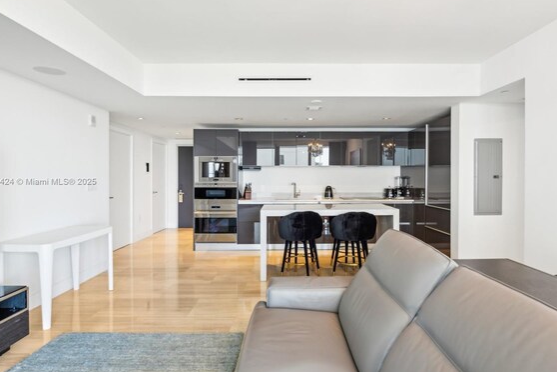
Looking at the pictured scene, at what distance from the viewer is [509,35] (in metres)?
2.89

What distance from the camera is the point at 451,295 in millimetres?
1106

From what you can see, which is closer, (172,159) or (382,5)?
(382,5)

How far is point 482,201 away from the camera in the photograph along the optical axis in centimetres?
408

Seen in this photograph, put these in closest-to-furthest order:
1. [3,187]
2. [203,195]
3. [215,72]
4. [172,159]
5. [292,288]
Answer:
[292,288]
[3,187]
[215,72]
[203,195]
[172,159]

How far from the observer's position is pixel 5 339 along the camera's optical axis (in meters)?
2.36

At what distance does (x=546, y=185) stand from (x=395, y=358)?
102 inches

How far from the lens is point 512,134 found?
13.4 ft

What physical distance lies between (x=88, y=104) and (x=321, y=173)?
166 inches

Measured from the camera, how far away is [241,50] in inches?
129

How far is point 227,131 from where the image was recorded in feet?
18.9

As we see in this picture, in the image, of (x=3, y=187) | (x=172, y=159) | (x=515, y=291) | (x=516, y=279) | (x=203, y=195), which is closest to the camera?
(x=515, y=291)

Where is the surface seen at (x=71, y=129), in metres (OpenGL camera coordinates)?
(-2.56, 0.70, -3.84)

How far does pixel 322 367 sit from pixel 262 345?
1.12 ft

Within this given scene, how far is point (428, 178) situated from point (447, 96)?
1.75m

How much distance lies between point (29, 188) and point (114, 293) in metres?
1.44

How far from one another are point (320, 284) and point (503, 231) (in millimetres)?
3435

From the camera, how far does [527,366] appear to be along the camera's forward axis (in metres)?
0.72

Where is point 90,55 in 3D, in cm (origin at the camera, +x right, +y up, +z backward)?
(-167, 116, -274)

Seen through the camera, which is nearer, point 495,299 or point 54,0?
point 495,299

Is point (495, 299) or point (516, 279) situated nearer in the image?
point (495, 299)

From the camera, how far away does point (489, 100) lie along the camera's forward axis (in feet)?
12.8

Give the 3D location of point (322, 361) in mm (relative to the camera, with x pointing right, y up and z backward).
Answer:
(207, -810, -1414)
